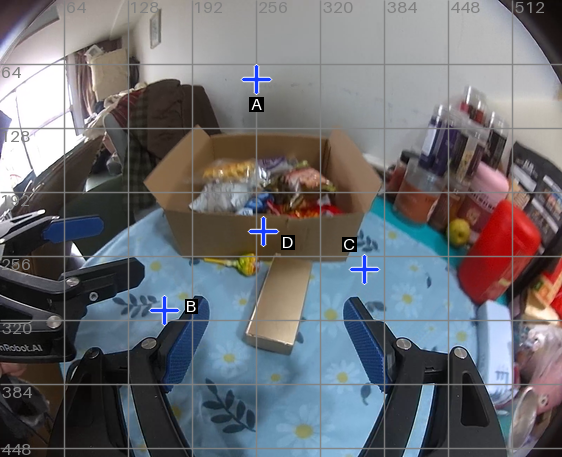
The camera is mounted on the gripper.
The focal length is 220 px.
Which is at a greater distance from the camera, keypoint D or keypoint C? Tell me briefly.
Keypoint C, it's more distant.
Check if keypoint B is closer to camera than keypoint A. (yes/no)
yes
